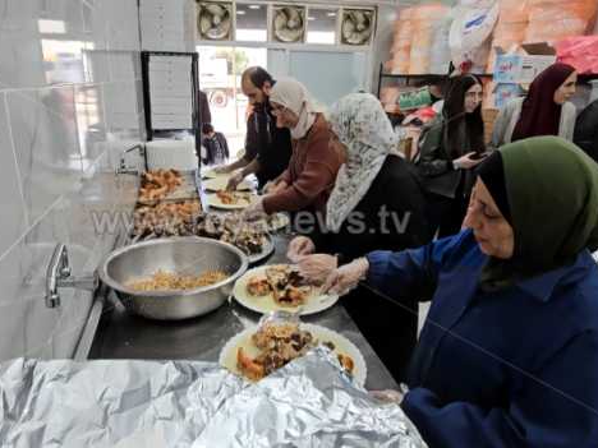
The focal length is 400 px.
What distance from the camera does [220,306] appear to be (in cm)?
121

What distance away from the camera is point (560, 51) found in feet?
9.84

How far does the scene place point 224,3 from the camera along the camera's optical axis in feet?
16.7

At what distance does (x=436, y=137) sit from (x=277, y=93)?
151 centimetres

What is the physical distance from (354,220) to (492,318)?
849 millimetres

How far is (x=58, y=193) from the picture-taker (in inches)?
33.3

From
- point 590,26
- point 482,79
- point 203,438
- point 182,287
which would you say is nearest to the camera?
point 203,438

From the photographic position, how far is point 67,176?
3.03 feet

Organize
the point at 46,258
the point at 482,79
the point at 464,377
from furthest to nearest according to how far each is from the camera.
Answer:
the point at 482,79
the point at 464,377
the point at 46,258

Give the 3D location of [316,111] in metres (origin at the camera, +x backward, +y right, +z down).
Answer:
(-2.11, 0.08, -0.59)

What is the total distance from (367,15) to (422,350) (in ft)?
18.3

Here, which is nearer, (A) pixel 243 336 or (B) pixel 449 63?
(A) pixel 243 336

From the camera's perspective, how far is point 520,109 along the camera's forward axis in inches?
120

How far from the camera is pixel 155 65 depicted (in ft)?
9.34

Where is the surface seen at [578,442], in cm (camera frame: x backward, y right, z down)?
(-74, 48, 38)

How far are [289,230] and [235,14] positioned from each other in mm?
4336

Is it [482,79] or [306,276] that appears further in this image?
[482,79]

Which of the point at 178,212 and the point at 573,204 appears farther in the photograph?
the point at 178,212

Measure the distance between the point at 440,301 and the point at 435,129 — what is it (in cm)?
227

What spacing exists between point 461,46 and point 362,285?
351 cm

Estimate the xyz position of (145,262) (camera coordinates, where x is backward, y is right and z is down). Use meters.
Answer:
(-1.33, -0.53, 0.13)

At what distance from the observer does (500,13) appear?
380 cm

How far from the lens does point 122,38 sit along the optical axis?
2021 millimetres
